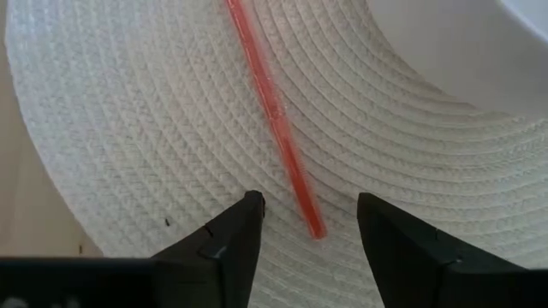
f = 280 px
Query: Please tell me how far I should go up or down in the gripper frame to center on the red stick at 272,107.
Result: 36 mm up
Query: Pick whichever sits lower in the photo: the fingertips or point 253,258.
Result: Point 253,258
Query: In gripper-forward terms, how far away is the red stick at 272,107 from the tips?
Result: 12 mm
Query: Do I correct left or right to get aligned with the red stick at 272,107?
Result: Left
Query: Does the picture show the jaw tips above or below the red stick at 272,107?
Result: Below
